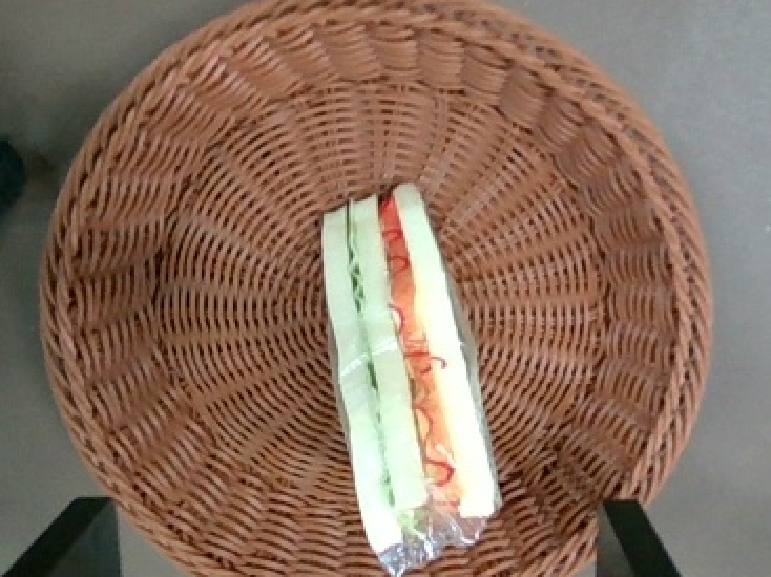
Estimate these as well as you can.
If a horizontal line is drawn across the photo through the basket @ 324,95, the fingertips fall below it.
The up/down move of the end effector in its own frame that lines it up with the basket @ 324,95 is 88 millimetres up.
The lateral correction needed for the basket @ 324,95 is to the left.
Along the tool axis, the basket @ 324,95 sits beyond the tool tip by 231 millimetres.
